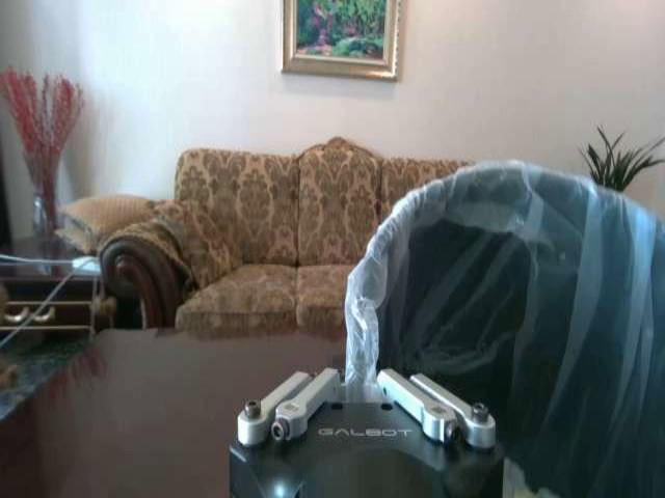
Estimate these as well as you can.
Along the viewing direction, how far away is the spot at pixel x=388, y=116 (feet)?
8.0
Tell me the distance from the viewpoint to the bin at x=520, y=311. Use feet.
0.9
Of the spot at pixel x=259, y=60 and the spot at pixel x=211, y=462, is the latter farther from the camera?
no
